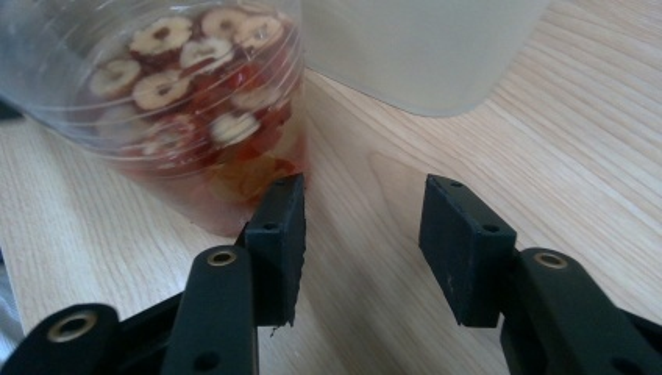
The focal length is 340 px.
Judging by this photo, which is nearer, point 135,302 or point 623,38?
point 135,302

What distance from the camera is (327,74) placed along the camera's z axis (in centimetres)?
14.9

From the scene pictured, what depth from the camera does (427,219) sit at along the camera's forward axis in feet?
0.30

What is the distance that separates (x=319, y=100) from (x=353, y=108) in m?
0.01

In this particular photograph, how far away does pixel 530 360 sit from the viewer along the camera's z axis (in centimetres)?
6.1

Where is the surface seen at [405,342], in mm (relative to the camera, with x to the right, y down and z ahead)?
(22, 45, 98)

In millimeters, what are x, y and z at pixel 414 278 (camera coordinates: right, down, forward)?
(26, 29, 106)

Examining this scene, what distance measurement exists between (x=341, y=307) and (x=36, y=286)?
10.2 centimetres

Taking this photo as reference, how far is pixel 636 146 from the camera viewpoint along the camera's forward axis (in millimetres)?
124

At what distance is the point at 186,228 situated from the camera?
0.12 metres

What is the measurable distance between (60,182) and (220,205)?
0.267 feet

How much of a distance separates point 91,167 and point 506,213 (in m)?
0.16

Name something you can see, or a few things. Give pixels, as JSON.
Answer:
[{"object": "cup", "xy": [178, 102]}]

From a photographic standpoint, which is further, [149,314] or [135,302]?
[135,302]

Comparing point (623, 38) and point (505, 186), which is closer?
point (505, 186)

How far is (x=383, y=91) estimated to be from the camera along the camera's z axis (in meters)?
0.14

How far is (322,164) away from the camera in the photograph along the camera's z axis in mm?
128

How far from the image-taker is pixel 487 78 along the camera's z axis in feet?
0.47
